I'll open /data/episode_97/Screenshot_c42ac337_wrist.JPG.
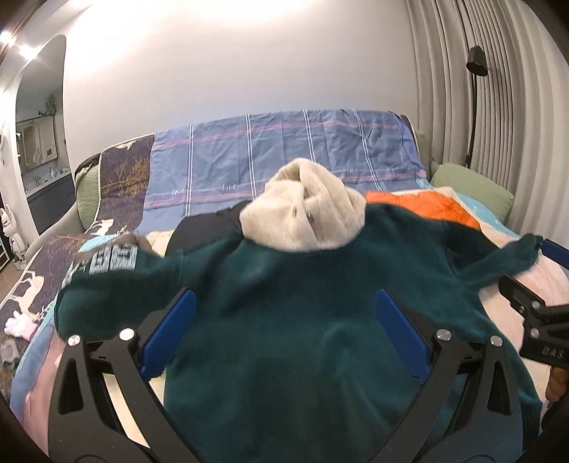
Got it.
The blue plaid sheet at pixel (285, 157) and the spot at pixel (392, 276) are 82.3 centimetres apart.
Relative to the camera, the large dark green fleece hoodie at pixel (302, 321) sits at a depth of 31.1 centimetres.
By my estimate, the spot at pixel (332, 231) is 36.5 centimetres from the camera.
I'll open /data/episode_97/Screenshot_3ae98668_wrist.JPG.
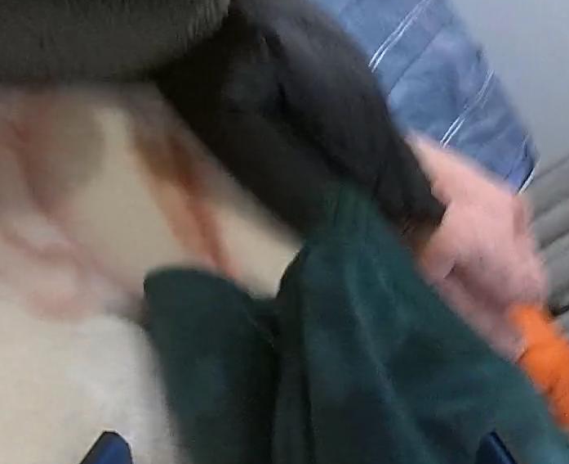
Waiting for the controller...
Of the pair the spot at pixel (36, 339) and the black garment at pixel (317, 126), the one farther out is the black garment at pixel (317, 126).
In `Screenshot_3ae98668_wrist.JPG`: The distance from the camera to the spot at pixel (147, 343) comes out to 14.3 centimetres.
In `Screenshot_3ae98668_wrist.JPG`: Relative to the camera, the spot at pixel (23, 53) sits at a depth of 16.1 centimetres.
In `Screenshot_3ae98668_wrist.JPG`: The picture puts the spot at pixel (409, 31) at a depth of 108.0 centimetres.
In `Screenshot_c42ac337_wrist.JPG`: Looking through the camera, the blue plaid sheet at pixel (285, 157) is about 102.1 centimetres away.
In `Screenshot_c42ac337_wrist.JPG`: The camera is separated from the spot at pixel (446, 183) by 96.5 centimetres.
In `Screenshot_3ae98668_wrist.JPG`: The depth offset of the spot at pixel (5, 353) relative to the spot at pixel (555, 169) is -157.6 centimetres.
